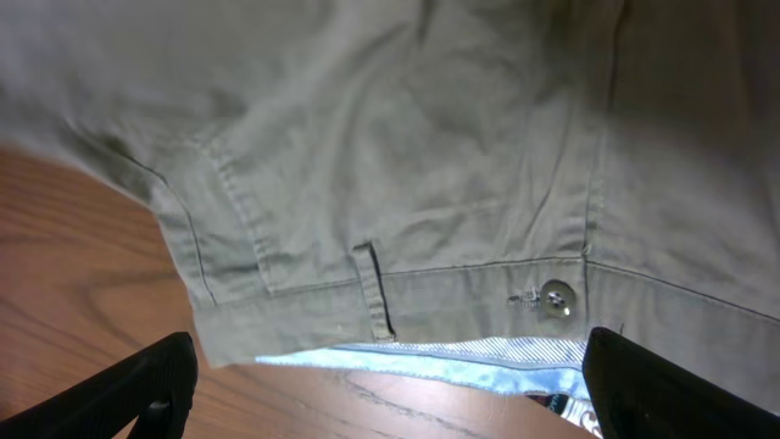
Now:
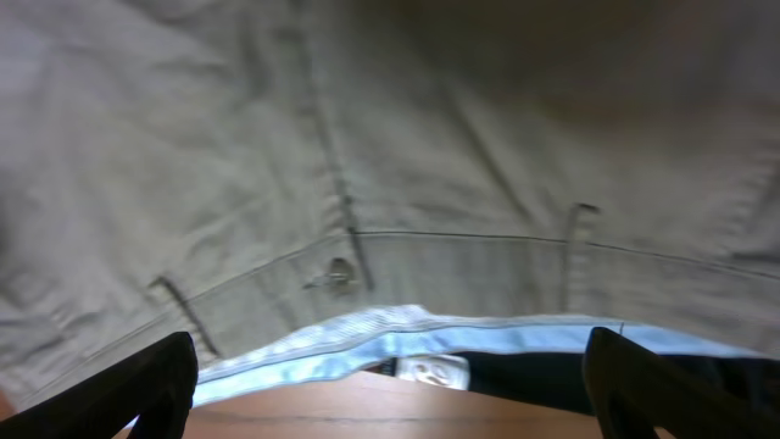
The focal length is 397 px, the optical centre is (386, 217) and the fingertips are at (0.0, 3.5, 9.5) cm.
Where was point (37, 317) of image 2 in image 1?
[240, 241]
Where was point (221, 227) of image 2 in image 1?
[449, 215]
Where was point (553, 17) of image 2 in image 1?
out of view
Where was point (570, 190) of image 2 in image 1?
out of view
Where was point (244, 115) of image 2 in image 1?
[517, 115]
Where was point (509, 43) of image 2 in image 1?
out of view
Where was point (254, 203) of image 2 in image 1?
[492, 201]
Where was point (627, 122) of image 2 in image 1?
out of view
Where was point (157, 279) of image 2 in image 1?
[364, 244]
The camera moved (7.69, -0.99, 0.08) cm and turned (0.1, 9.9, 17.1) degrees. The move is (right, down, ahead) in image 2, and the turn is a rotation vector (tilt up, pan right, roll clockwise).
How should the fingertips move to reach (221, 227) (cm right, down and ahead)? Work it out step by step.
Match in image 1: (449, 215)
Lens distortion: small
With the camera's turn undone = (449, 215) rotated by (-0.1, -9.9, -17.1) degrees = (378, 208)
Disparity in x = 378 - 221 = 157 px
Pixels from centre = 378 - 386 = -8 px
Depth = (focal length * move right - pixels from centre * move ahead) / disparity = (397 * 7.69 - (-8) * 0.08) / 157 = (3052.93 - (-0.64)) / 157 = 3053.57 / 157 = 19.4 cm
Right of the camera = (x - centre x) * depth / focal length = (221 - 386) * 19.4 / 397 = -8.1 cm
Down from the camera = (y - centre y) * depth / focal length = (227 - 217) * 19.4 / 397 = 0.5 cm
Offset = (right, down, depth) - fingertips = (-8.1, 0.5, 19.4) - (0.0, 3.5, 9.5) = (-8.1, -3.0, 9.9) cm
Between the fingers? no
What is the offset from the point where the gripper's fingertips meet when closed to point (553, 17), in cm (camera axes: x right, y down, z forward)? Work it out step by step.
Match in image 1: out of view, so can't triangulate
Depth: about 16.4 cm
Right of the camera: about 7.0 cm
Down from the camera: about -8.4 cm
Offset = (right, down, depth) - fingertips = (7.0, -8.4, 16.4) - (0.0, 3.5, 9.5) = (7.0, -11.9, 6.9) cm
Between the fingers? no
